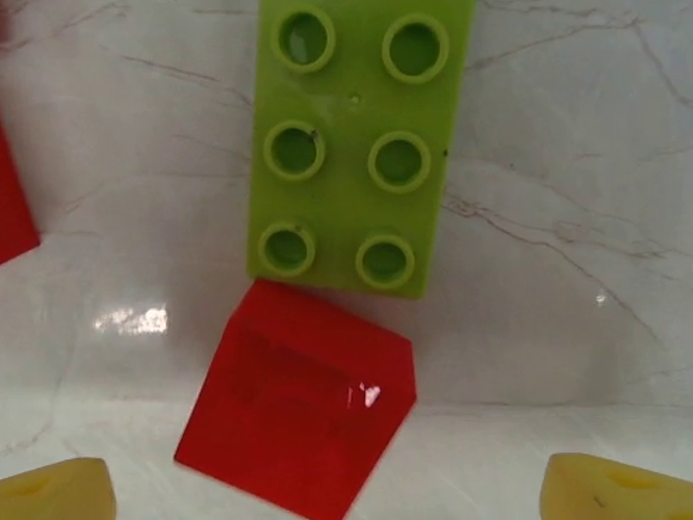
real distance the lime green bar at (359, 106) to the small red brick at (295, 408)	4.8cm
the surface at (179, 51) → the surface at (281, 506) length	8.1cm
the surface at (281, 506) depth (from camera)	9.4cm
camera-to-surface at (536, 191) distance	9.8cm
